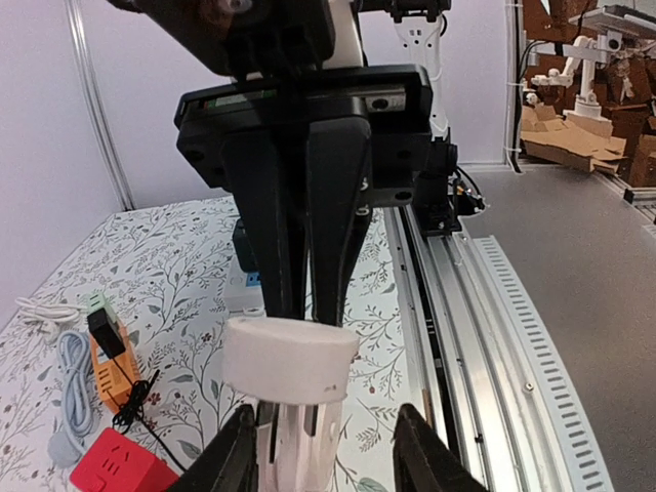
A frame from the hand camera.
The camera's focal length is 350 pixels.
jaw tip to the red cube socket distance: 8.0in.
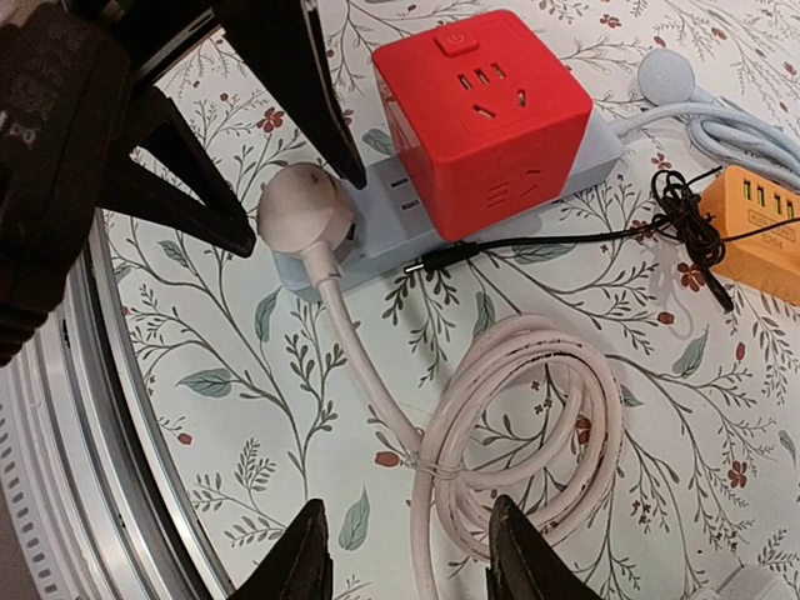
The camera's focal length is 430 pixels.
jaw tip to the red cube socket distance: 4.5in.
